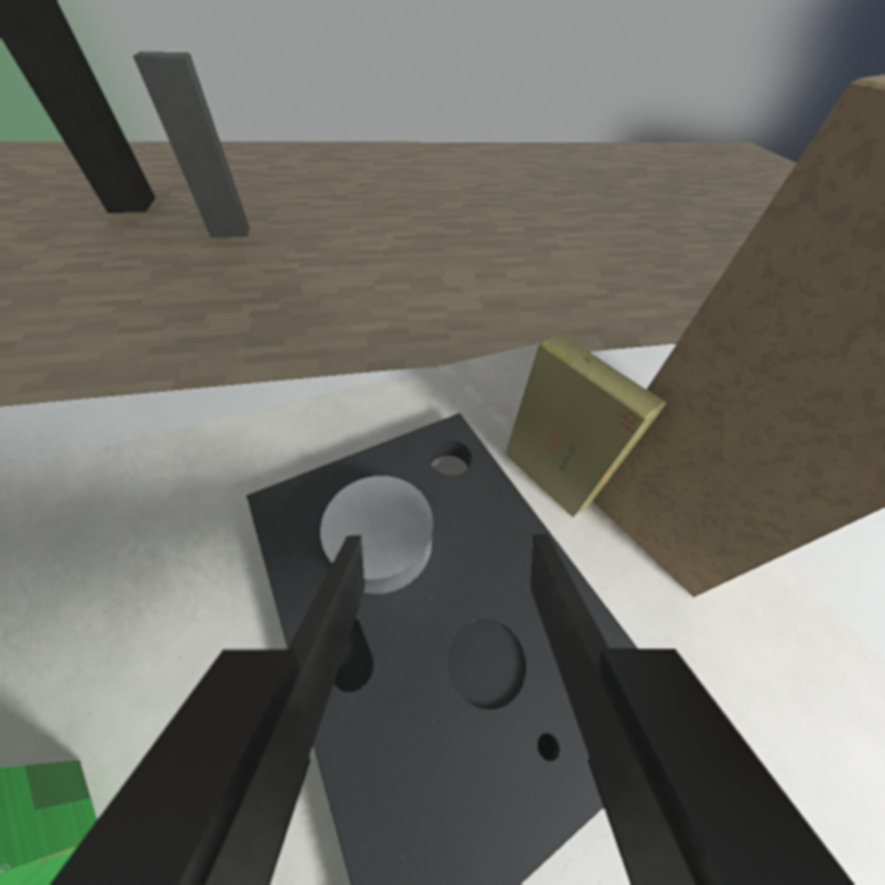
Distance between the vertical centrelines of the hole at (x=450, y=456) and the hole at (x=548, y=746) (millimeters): 143
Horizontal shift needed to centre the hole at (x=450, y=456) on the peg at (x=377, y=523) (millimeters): 66
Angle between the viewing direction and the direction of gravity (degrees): 38
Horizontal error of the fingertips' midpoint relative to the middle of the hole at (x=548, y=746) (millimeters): 70
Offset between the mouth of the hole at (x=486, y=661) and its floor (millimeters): 3
